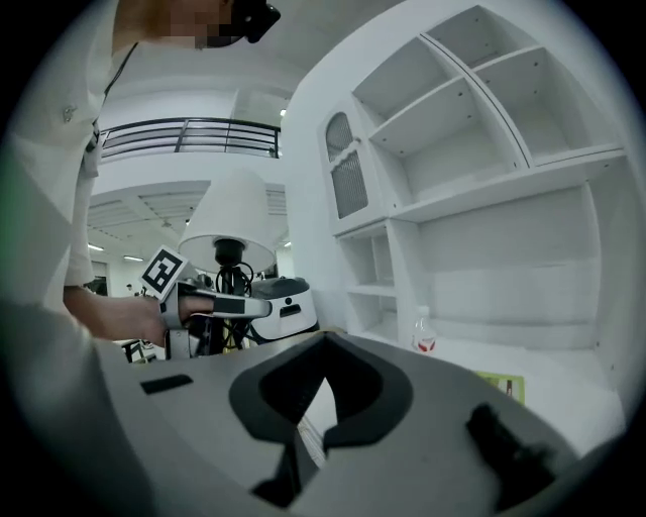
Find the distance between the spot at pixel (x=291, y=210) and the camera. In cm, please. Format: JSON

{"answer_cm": 188.3}

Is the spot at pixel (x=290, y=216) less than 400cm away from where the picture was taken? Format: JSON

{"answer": true}

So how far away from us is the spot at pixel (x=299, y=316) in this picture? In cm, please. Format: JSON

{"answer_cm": 113.2}

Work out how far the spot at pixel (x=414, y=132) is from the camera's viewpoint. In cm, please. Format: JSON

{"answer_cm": 43.7}

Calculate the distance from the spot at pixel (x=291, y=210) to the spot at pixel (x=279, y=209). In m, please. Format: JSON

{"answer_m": 1.605}

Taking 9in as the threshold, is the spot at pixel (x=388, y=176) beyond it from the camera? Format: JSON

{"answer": true}

